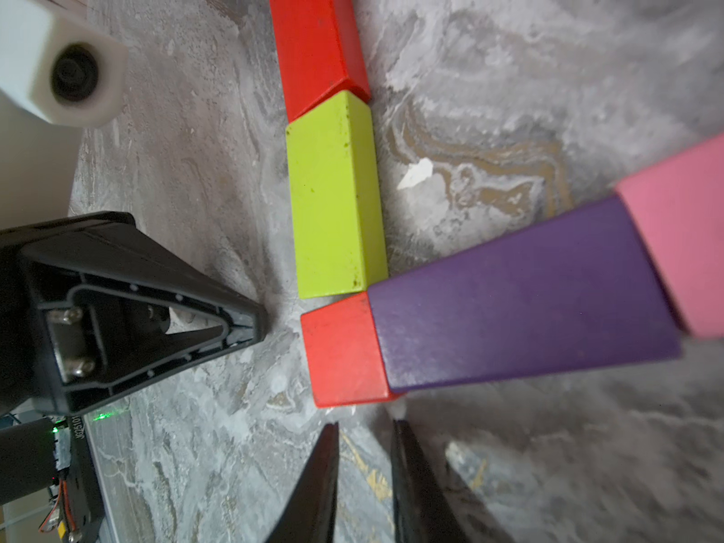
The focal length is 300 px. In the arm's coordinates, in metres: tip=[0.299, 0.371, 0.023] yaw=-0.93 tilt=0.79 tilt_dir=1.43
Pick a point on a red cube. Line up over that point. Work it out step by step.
Red cube: at (344, 350)
Going straight down, the gripper lands at: (384, 431)
Gap right in the picture ≈ -0.004 m
Gap up in the picture ≈ 0.026 m
Picture right, in the arm's axes = (cos(yaw), sin(yaw)) = (cos(-0.93), sin(-0.93)) = (0.598, -0.802)
Picture up, in the arm's axes = (-sin(yaw), cos(yaw)) = (0.802, 0.598)
Move = gap right × picture right + gap up × picture up = -0.004 × (0.598, -0.802) + 0.026 × (0.802, 0.598) = (0.018, 0.019) m
Target = tip + move = (0.299, 0.371) + (0.018, 0.019) = (0.317, 0.390) m
Length of the move = √(0.018² + 0.019²) = 0.026 m
Lined up already (within 0.02 m)? 0.026 ≥ 0.02, so no
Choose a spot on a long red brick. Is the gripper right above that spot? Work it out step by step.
Long red brick: at (316, 52)
Going straight down, the gripper lands at: (384, 431)
Gap right in the picture ≈ -0.017 m
Gap up in the picture ≈ 0.118 m
Picture right, in the arm's axes = (cos(yaw), sin(yaw)) = (cos(-0.93), sin(-0.93)) = (0.598, -0.802)
Picture up, in the arm's axes = (-sin(yaw), cos(yaw)) = (0.802, 0.598)
Move = gap right × picture right + gap up × picture up = -0.017 × (0.598, -0.802) + 0.118 × (0.802, 0.598) = (0.084, 0.084) m
Target = tip + move = (0.299, 0.371) + (0.084, 0.084) = (0.383, 0.455) m
Length of the move = √(0.084² + 0.084²) = 0.119 m
Lined up (within 0.02 m)? 0.119 ≥ 0.02, so no
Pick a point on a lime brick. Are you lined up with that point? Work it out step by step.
Lime brick: at (335, 197)
Going straight down, the gripper lands at: (384, 431)
Gap right in the picture ≈ -0.008 m
Gap up in the picture ≈ 0.071 m
Picture right, in the arm's axes = (cos(yaw), sin(yaw)) = (cos(-0.93), sin(-0.93)) = (0.598, -0.802)
Picture up, in the arm's axes = (-sin(yaw), cos(yaw)) = (0.802, 0.598)
Move = gap right × picture right + gap up × picture up = -0.008 × (0.598, -0.802) + 0.071 × (0.802, 0.598) = (0.052, 0.049) m
Target = tip + move = (0.299, 0.371) + (0.052, 0.049) = (0.351, 0.420) m
Length of the move = √(0.052² + 0.049²) = 0.071 m
Lined up (within 0.02 m)? 0.071 ≥ 0.02, so no
